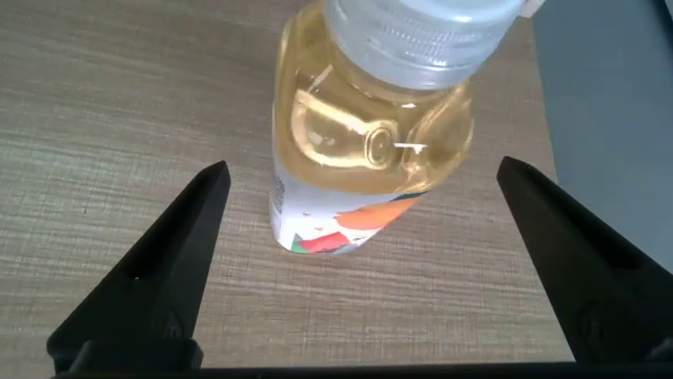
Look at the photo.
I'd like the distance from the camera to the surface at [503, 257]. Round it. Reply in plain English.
10in or so.

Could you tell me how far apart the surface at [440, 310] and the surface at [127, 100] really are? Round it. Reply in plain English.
About 11in apart.

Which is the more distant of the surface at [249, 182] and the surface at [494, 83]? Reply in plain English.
the surface at [494, 83]

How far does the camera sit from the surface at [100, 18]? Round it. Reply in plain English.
Approximately 10in.

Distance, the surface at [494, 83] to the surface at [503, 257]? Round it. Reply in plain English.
Somewhere around 6in.

